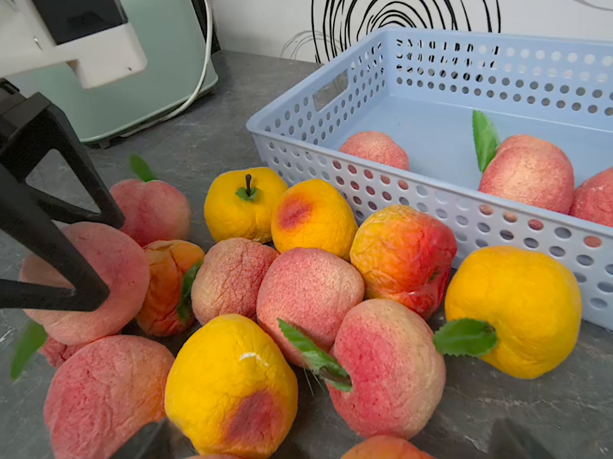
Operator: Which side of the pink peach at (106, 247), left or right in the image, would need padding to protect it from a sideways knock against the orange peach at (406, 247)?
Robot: Right.
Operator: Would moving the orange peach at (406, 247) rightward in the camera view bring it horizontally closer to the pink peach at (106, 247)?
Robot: No.
